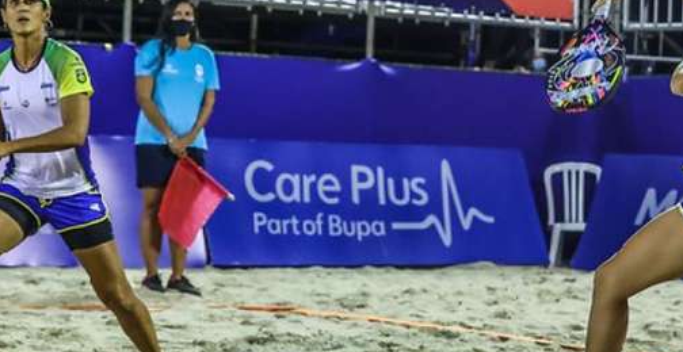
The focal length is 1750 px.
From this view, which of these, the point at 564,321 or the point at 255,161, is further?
the point at 255,161

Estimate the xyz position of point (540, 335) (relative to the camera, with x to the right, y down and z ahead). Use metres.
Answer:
(1.14, 0.91, 10.03)

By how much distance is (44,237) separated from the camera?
12265 mm

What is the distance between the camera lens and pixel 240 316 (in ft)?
33.8

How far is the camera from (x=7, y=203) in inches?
289

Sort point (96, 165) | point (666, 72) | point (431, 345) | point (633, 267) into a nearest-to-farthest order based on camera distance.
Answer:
point (633, 267) → point (431, 345) → point (96, 165) → point (666, 72)

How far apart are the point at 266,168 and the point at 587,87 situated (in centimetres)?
702

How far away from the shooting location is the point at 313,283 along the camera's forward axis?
12.2m

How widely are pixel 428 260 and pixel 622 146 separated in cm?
210

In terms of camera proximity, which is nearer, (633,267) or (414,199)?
(633,267)

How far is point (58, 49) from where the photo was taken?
294 inches

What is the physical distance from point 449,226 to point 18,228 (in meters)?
6.82

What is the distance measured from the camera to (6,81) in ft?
24.5

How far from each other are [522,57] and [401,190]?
7.03 ft

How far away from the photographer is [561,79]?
633cm

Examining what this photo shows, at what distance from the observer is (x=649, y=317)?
10796 millimetres

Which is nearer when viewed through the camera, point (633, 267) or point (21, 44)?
point (633, 267)

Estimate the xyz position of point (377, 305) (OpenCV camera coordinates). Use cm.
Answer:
(23, 82, 1117)

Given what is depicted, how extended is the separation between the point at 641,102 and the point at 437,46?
2328 mm

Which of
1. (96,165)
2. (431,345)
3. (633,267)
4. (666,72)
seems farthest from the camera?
(666,72)

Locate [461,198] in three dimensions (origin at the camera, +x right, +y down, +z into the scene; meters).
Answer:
(0.95, 0.18, 13.86)

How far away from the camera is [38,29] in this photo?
7.38 meters

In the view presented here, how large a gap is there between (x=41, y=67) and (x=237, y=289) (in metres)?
4.49
